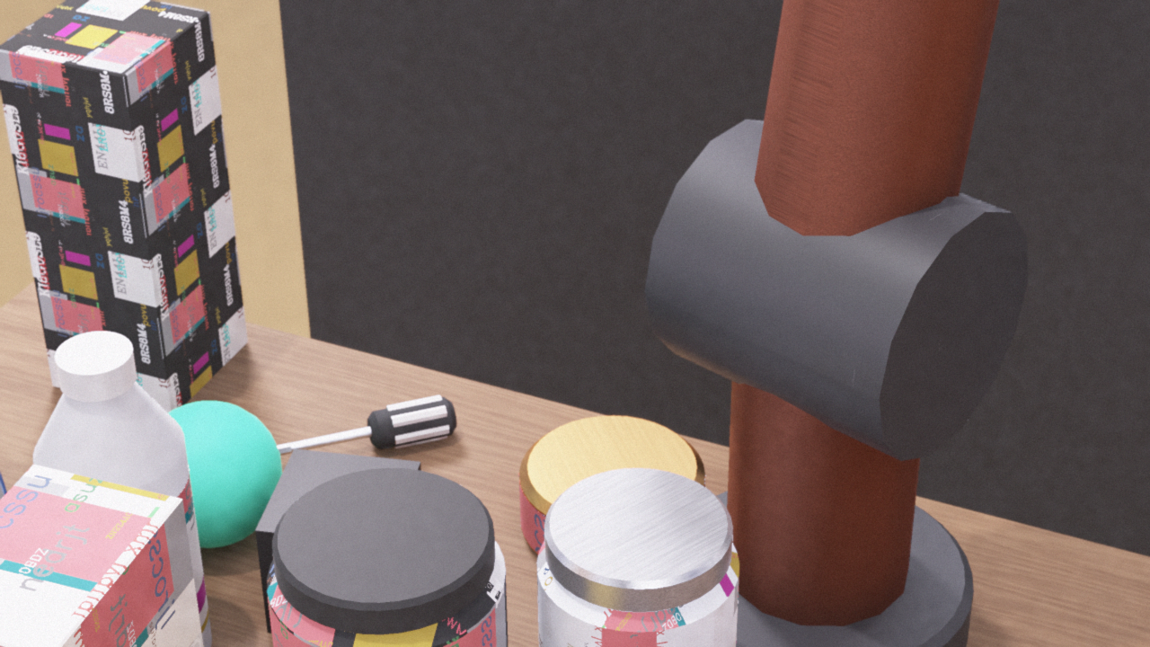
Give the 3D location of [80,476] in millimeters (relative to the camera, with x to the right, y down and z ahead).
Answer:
(-176, 55, 759)

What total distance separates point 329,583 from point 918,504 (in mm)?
349

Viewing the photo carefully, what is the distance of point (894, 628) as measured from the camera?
876 mm

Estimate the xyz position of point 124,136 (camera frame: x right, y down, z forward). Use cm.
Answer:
(-20.6, -8.6, 97.3)

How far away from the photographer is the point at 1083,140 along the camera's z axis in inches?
46.37

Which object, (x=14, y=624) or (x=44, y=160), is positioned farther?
(x=44, y=160)

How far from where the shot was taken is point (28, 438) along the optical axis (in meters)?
1.048

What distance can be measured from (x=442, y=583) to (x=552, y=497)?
0.656 feet

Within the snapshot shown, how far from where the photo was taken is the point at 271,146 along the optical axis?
10.344 feet

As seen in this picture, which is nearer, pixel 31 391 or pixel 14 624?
pixel 14 624

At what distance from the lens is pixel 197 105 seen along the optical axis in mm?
1017

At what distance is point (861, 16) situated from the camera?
0.747 metres

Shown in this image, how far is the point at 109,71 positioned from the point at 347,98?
0.430 metres

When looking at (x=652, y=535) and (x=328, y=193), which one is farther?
(x=328, y=193)

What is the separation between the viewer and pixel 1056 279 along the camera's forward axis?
1.231m

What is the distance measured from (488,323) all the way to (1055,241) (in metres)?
0.399

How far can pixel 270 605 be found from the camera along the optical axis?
775mm
